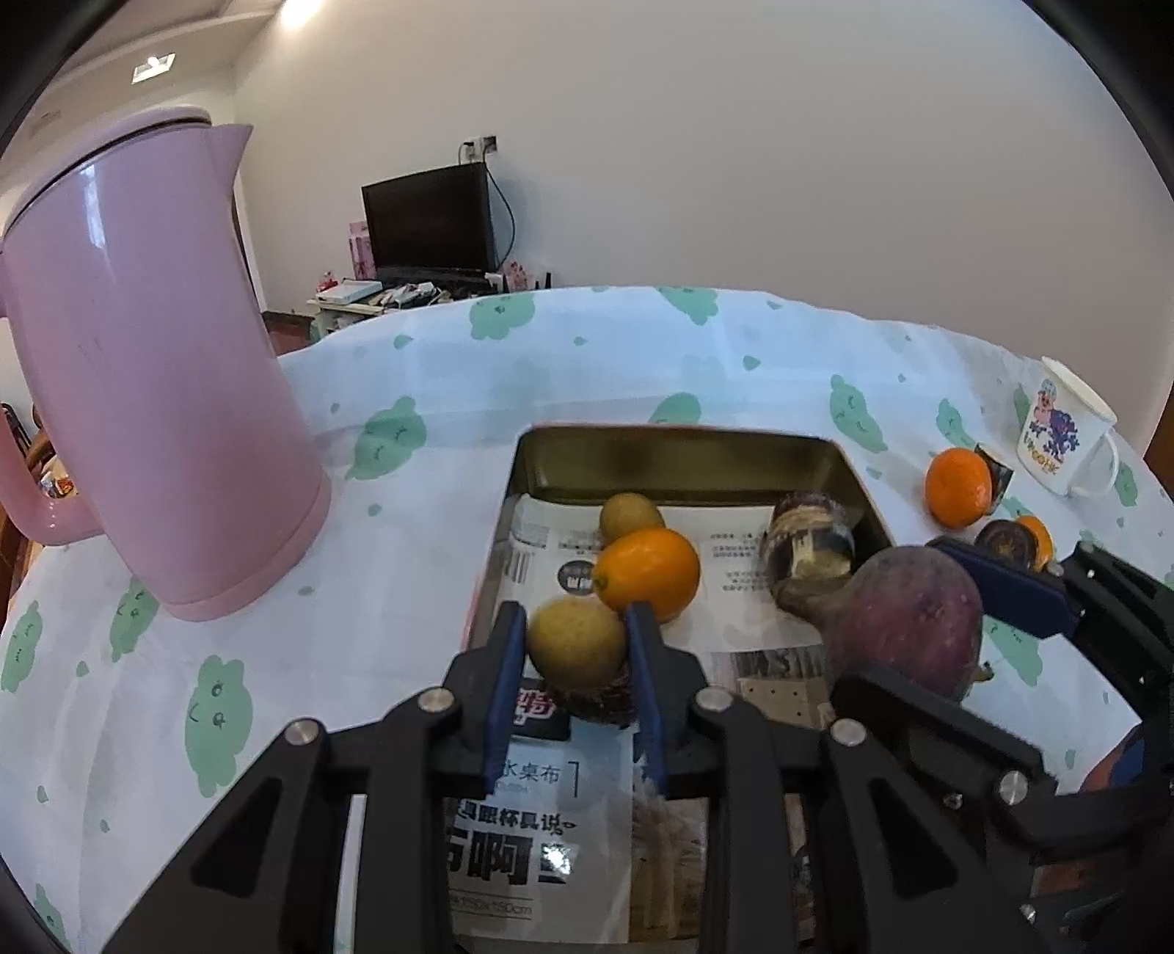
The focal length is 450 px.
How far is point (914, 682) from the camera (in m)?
0.070
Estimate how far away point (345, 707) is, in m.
0.139
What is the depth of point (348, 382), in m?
0.263
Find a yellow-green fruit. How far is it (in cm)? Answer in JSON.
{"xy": [577, 643], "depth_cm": 10.4}
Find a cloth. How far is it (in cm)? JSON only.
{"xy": [344, 647], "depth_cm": 15.9}
